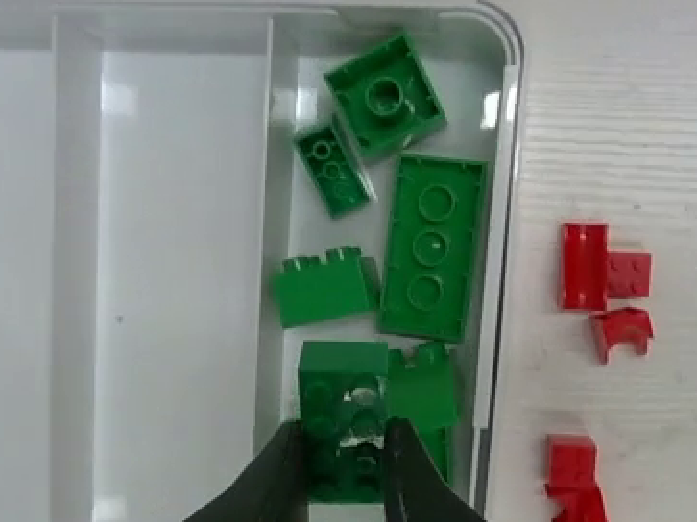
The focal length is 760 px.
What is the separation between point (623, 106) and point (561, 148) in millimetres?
27

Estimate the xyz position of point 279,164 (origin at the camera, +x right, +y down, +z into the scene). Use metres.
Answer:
(-0.025, -0.034, 0.279)

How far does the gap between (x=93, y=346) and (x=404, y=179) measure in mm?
143

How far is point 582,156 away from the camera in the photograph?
283mm

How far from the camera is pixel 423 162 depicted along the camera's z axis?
27.2 centimetres

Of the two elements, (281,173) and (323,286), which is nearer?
(323,286)

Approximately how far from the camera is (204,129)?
30.2 centimetres

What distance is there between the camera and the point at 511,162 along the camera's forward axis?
0.795 ft

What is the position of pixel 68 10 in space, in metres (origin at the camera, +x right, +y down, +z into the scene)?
(-0.097, -0.086, 0.276)

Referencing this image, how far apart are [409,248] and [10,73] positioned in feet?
0.585

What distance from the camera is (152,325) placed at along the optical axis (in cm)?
30.7

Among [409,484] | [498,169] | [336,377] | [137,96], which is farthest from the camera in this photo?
[137,96]

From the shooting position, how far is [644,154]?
0.279 m

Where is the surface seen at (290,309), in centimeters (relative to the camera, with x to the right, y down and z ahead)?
(-2.0, 1.7, 26.2)

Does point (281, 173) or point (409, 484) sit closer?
point (409, 484)

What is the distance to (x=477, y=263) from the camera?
27.4 centimetres

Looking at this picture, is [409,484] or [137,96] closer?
[409,484]

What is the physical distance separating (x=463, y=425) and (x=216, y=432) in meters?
0.103

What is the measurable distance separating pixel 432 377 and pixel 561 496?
0.073 m

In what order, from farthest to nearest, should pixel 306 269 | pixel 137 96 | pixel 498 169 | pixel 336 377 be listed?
pixel 137 96 > pixel 306 269 > pixel 498 169 > pixel 336 377

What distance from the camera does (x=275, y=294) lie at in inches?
10.98

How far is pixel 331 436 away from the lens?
13.8 centimetres

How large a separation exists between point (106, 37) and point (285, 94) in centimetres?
7.6
